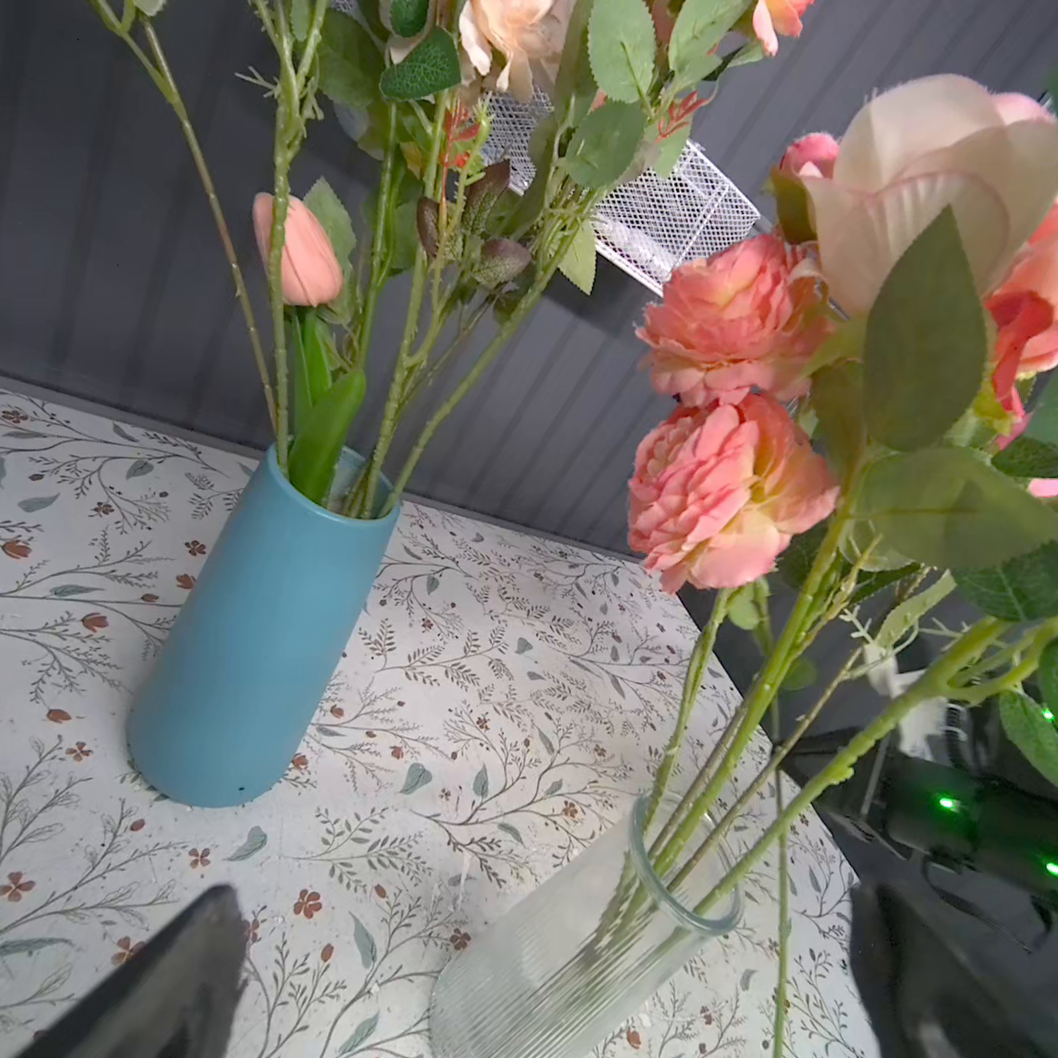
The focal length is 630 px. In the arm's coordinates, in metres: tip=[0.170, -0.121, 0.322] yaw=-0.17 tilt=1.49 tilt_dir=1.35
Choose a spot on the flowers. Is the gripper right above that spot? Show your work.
Flowers: pixel (722, 485)
Spot straight below the gripper: below the picture
Gap right in the picture ≈ 0.051 m
Gap up in the picture ≈ 0.140 m
Picture right, in the arm's axes = (cos(yaw), sin(yaw)) = (cos(-0.17), sin(-0.17)) = (0.986, -0.169)
Picture up, in the arm's axes = (-sin(yaw), cos(yaw)) = (0.169, 0.986)
Move = gap right × picture right + gap up × picture up = 0.051 × (0.986, -0.169) + 0.140 × (0.169, 0.986) = (0.074, 0.129) m
Target = tip + move = (0.170, -0.121) + (0.074, 0.129) = (0.244, 0.008) m
Distance to move = √(0.074² + 0.129²) = 0.149 m
Lined up (within 0.02 m)? 0.149 ≥ 0.02, so no
